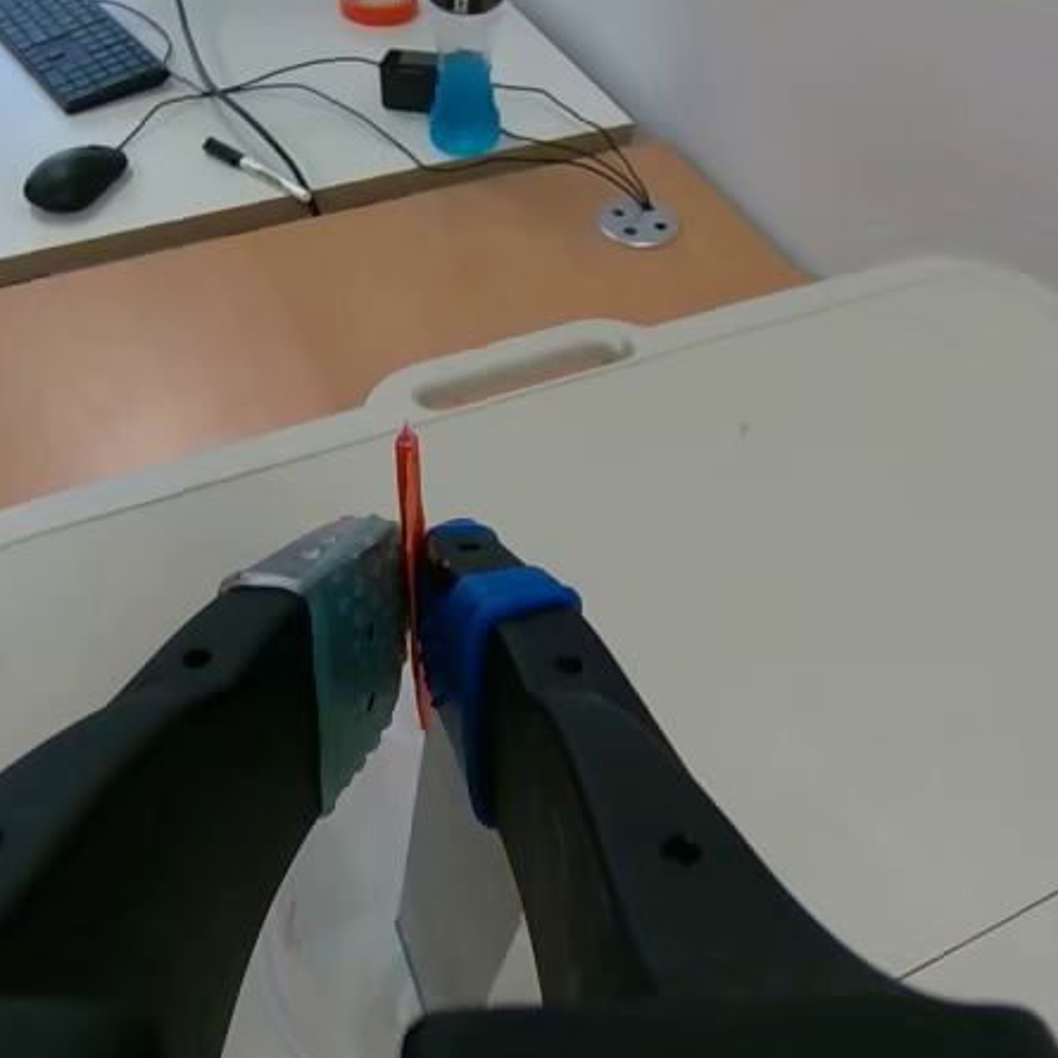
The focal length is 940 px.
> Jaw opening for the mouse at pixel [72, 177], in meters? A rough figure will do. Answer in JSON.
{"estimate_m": 0.05}
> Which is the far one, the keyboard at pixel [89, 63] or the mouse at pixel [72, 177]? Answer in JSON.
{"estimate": "keyboard"}
